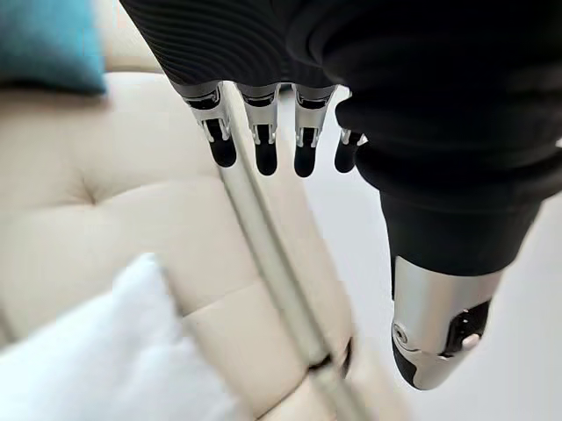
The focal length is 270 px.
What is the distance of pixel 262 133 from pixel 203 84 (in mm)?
61

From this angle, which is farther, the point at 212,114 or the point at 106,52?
the point at 106,52

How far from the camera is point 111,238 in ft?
1.258

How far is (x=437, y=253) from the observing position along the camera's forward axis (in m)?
0.064

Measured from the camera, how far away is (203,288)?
0.418 m

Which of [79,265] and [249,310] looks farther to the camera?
[249,310]

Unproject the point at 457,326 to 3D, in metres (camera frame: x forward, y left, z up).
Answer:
(0.073, -0.045, -0.027)

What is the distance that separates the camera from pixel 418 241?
6.5 cm

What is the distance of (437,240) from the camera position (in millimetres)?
62

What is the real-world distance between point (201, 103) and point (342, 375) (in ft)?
1.638

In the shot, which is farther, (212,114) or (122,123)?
(122,123)

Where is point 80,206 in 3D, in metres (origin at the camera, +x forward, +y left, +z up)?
(0.380, 0.285, 0.027)

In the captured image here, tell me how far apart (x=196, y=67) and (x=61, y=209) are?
40.0 centimetres

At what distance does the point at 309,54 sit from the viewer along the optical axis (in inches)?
2.50

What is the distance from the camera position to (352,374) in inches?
20.38

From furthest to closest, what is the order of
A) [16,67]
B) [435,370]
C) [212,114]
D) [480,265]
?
1. [16,67]
2. [212,114]
3. [435,370]
4. [480,265]

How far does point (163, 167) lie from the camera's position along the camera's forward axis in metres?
0.429

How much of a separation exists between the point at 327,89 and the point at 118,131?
40.9 cm

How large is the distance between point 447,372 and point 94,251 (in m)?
0.422

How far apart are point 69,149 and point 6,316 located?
228mm

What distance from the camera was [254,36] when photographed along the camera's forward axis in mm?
70

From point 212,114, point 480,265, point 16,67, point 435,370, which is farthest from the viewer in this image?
point 16,67

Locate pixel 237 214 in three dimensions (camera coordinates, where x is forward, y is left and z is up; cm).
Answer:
(48.1, 8.7, 2.1)
